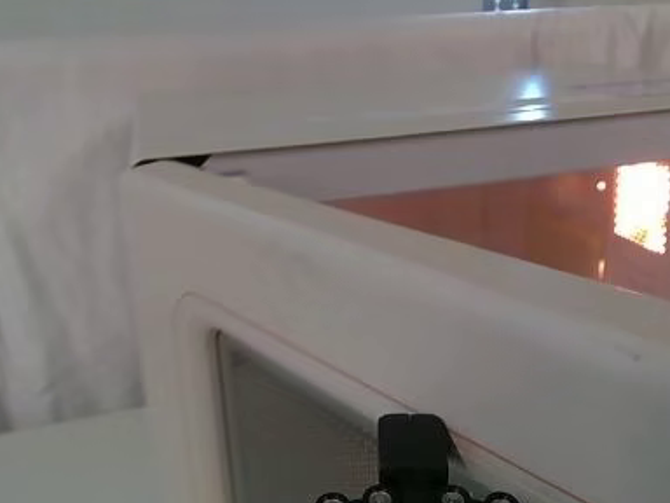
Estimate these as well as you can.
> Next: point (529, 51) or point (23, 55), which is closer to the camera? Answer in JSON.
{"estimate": "point (23, 55)"}
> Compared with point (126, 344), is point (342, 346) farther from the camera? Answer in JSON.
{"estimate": false}
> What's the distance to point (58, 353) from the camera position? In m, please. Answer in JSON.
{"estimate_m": 0.646}
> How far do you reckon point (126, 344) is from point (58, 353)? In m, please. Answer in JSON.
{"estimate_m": 0.059}
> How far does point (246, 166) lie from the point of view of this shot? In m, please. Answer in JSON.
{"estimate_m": 0.305}
